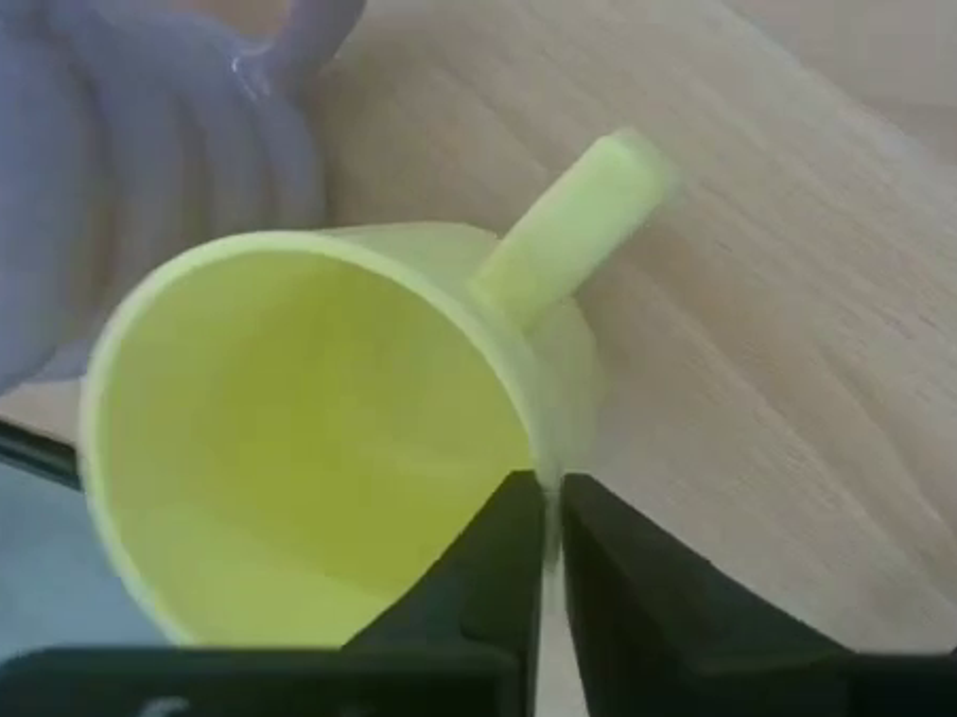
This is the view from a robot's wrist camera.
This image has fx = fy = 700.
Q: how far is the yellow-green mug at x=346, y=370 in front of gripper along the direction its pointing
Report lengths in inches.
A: 2.1 in
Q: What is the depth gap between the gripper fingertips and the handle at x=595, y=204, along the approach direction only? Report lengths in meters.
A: 0.009 m
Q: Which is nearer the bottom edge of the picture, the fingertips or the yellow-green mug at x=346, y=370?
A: the fingertips
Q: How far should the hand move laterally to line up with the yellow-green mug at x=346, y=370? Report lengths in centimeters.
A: 4.3 cm left
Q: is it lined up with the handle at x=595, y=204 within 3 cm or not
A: no
